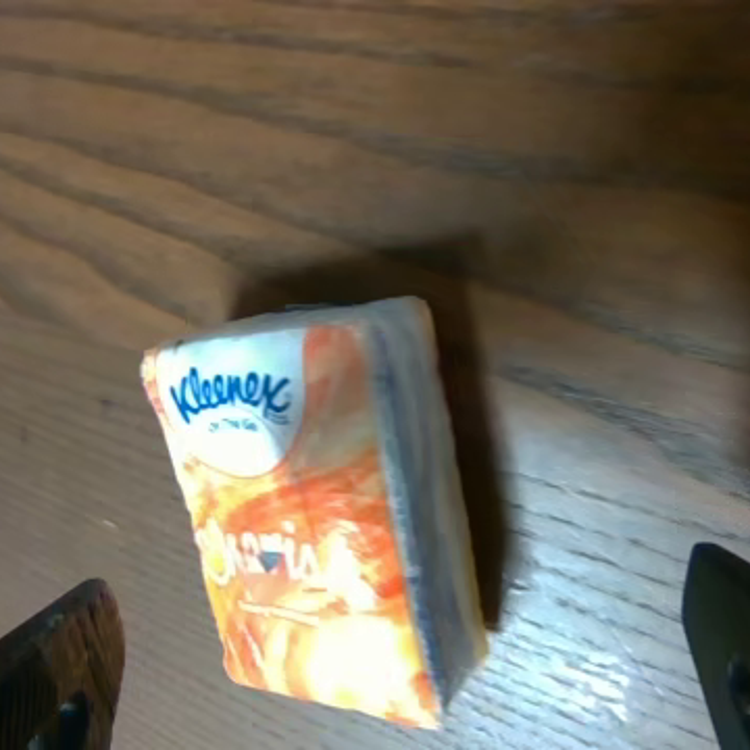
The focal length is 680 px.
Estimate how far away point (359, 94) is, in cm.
12.6
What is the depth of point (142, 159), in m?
0.15
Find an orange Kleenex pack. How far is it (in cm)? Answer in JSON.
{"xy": [298, 398], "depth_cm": 11.1}
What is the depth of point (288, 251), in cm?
14.0
